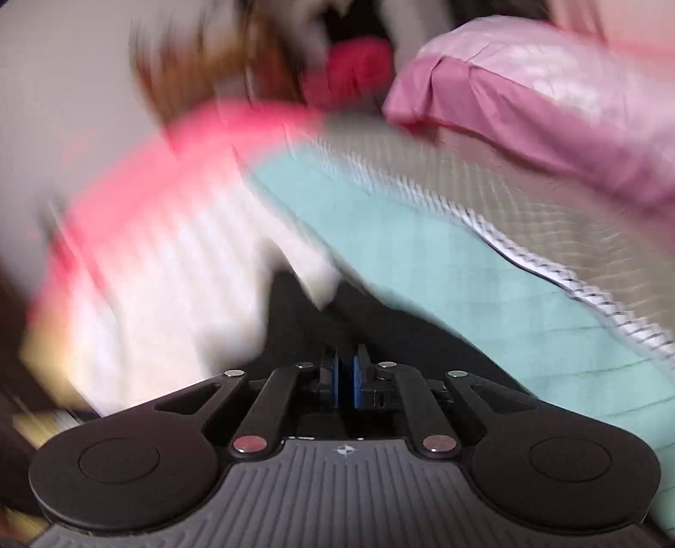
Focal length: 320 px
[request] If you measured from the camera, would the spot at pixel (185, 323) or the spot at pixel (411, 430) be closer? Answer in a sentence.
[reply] That's the spot at pixel (411, 430).
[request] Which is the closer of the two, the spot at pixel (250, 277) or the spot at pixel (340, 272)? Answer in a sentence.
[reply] The spot at pixel (340, 272) sits closer.
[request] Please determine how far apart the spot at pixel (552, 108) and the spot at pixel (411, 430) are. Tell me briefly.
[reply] 0.689 meters or so.
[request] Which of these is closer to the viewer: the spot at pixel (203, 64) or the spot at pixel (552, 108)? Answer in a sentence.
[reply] I'd say the spot at pixel (552, 108).
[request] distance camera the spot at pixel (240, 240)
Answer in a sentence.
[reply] It's about 0.396 meters away.
